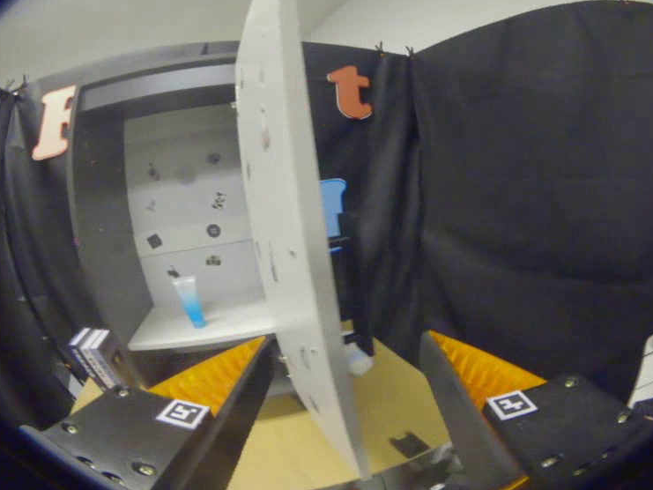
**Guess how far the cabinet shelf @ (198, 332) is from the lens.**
About 541 millimetres.

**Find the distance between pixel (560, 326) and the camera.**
About 644 millimetres.

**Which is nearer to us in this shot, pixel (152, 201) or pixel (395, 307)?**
Pixel (152, 201).

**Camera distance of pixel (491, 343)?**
About 917 millimetres.

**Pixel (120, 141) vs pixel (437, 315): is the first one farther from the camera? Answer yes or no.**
No.

